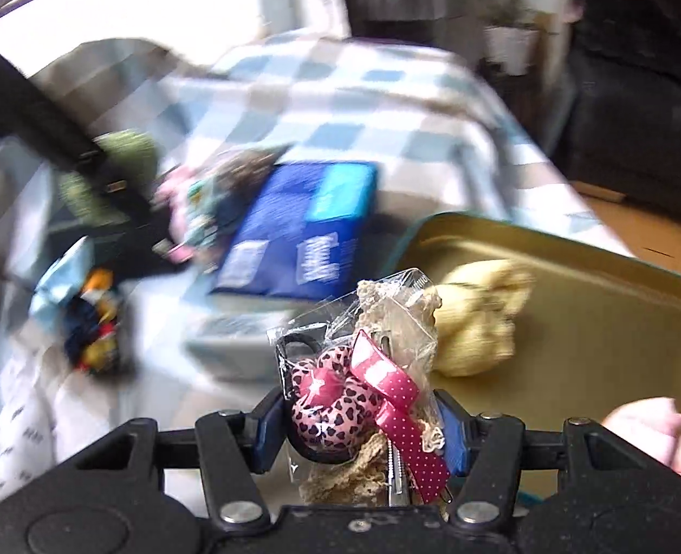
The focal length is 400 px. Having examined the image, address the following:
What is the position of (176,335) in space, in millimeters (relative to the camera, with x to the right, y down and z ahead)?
(-137, 47, 316)

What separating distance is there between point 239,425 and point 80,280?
30.0cm

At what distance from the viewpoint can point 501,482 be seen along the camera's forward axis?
6.0 centimetres

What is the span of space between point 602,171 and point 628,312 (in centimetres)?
81.4

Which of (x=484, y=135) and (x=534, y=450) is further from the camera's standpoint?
(x=484, y=135)

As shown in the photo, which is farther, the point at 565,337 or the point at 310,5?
the point at 310,5

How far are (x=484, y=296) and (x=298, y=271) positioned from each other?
12.0cm

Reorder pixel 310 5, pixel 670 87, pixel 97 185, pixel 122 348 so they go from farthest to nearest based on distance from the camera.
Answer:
pixel 310 5, pixel 670 87, pixel 122 348, pixel 97 185

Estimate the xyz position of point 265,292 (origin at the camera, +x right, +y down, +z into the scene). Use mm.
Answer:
(-48, 10, 255)

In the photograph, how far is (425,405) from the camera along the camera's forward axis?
0.11 metres

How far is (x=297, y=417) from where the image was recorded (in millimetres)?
112

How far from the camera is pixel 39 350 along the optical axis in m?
0.32

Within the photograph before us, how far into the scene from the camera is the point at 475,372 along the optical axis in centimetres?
24.3

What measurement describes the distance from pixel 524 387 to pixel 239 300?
0.20 metres

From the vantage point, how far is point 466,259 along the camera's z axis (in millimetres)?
327

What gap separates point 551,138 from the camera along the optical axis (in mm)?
920

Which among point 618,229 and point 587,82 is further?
point 618,229

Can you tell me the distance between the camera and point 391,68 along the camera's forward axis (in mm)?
641

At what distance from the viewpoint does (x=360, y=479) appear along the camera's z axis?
10.8 centimetres

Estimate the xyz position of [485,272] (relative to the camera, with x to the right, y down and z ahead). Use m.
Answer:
(0.095, -0.003, 0.256)

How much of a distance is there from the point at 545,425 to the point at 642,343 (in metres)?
0.11

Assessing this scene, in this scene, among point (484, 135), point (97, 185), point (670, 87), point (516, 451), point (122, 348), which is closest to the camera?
point (516, 451)

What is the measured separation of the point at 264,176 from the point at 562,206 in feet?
1.16
